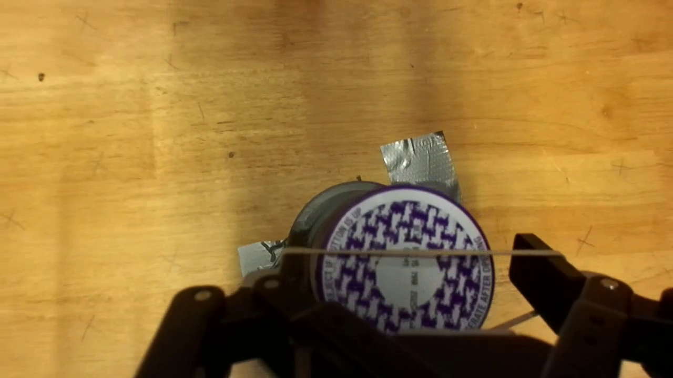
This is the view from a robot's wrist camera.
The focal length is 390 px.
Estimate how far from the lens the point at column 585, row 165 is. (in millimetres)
293 millimetres or so.
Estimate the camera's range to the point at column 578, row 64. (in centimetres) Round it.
The camera is 30 centimetres from the point at column 578, row 64.
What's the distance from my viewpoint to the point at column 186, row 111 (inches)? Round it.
11 inches or so.
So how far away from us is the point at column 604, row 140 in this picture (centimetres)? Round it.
Depth: 30 centimetres.
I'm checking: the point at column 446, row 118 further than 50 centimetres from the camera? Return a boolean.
False
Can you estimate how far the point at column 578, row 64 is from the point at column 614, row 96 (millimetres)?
I get 37 millimetres.
